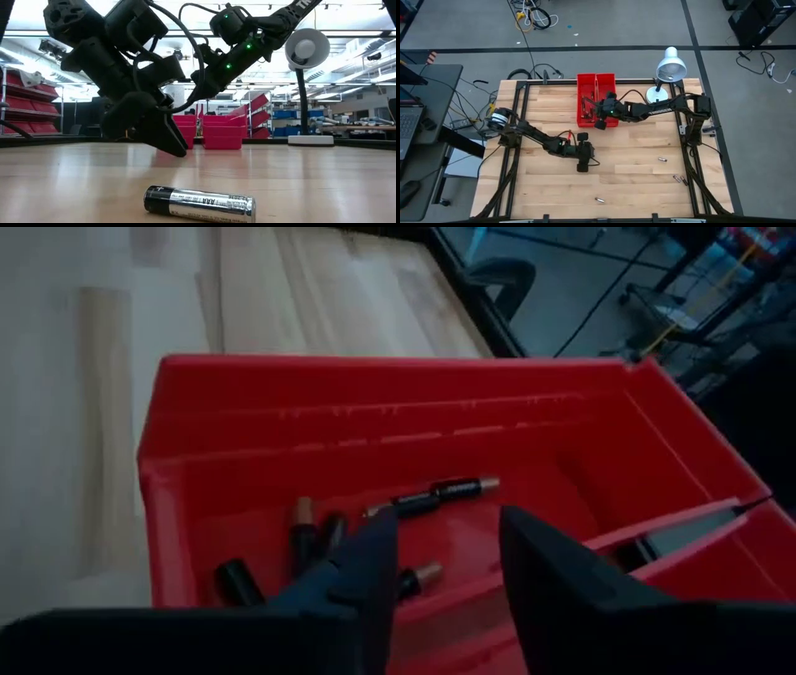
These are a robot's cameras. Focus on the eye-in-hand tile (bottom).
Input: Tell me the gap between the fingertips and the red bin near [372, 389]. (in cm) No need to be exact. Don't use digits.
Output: nine centimetres
